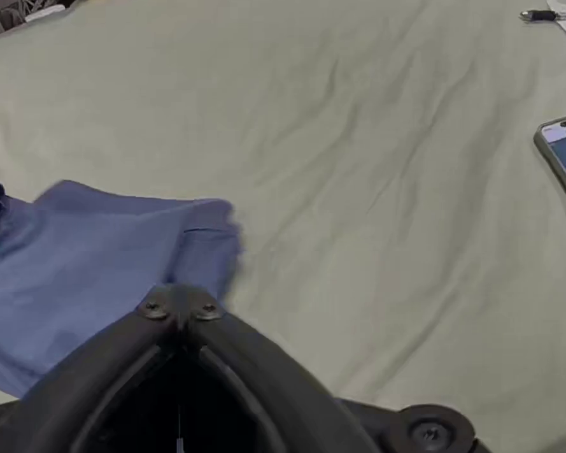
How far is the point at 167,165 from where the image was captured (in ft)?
1.005

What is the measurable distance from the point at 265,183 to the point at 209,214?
0.060 m

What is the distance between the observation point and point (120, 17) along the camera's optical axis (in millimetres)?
635

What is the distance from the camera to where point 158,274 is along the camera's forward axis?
19.7 cm

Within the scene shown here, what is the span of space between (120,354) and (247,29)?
18.93 inches

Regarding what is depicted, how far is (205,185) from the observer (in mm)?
286

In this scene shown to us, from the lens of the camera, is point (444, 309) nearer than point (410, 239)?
Yes

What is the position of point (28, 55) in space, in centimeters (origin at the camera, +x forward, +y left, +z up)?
(62.2, 58.4, 38.2)

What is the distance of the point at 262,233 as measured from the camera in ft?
0.827

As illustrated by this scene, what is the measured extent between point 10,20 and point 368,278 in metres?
2.074

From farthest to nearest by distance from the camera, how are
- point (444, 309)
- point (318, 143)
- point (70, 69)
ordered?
1. point (70, 69)
2. point (318, 143)
3. point (444, 309)

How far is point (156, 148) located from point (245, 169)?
0.328 feet

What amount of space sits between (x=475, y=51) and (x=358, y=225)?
0.247 metres

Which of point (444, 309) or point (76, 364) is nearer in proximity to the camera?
point (76, 364)

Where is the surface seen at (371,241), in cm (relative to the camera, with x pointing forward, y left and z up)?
(23.5, -5.7, -1.1)

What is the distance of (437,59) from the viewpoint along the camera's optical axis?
13.04 inches

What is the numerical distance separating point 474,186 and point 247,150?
183 millimetres

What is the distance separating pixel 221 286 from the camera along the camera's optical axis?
0.719 ft

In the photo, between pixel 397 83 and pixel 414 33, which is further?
pixel 414 33

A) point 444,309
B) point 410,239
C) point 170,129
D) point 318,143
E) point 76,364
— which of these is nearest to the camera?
point 76,364

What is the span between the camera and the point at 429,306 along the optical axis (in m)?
0.205

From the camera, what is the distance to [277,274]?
9.16 inches

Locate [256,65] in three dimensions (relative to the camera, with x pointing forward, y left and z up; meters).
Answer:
(0.383, 0.025, 0.181)
